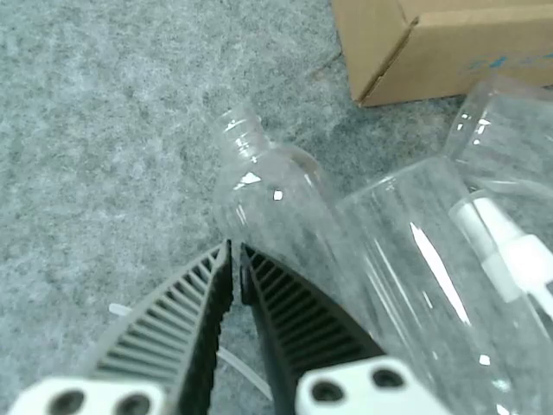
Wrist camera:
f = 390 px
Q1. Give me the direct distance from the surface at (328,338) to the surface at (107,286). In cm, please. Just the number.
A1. 10.0

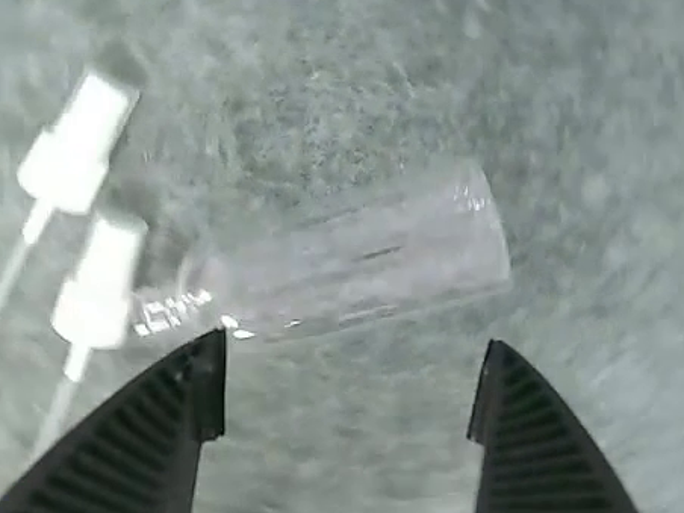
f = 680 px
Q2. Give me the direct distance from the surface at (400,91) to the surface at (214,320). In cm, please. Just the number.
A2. 10.0

